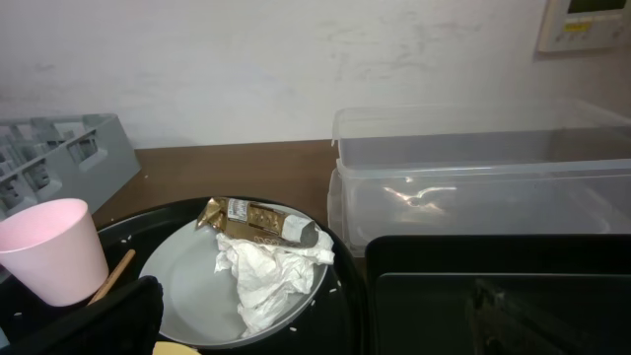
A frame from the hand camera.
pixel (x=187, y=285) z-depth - 32.0 centimeters
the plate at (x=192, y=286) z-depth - 31.8 centimeters
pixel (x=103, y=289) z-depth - 31.9 centimeters
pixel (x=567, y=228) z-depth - 32.1 centimeters
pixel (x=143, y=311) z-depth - 8.5 centimeters
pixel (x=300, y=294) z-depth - 28.7 centimeters
